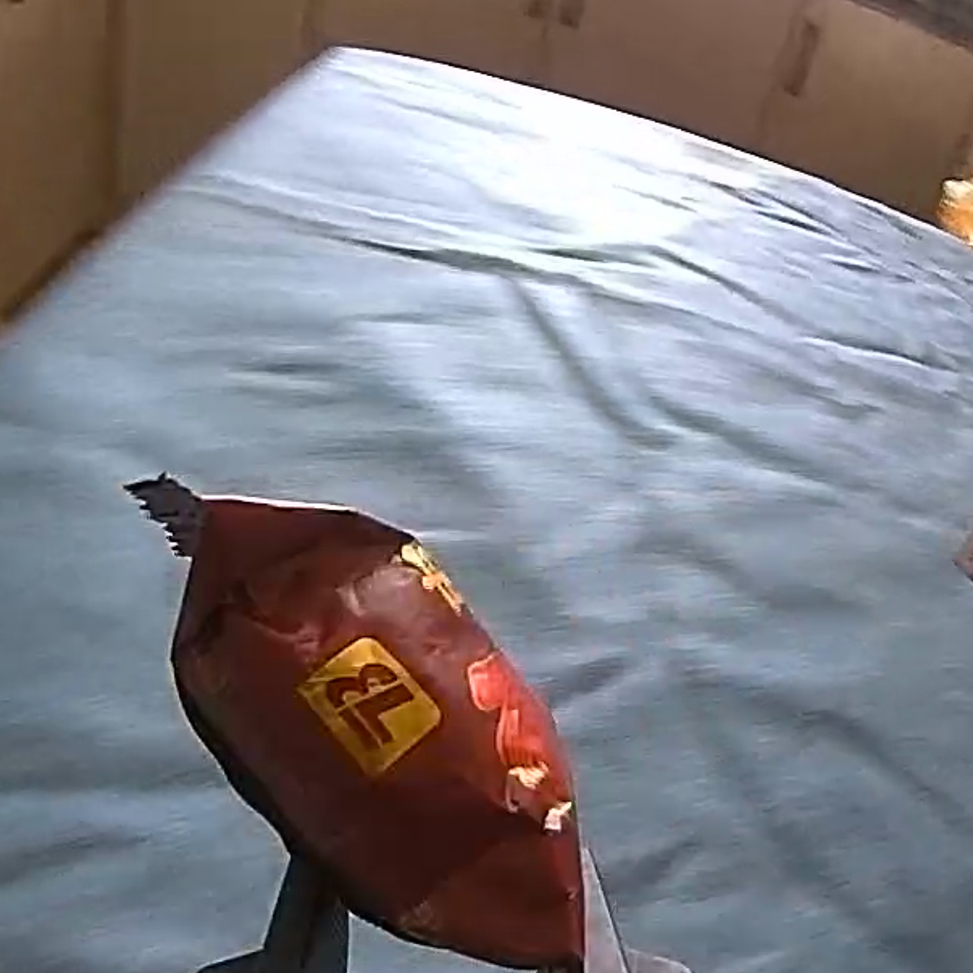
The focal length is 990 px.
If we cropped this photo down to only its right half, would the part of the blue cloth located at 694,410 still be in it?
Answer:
Yes.
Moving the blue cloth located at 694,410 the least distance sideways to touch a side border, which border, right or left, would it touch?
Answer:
Right.
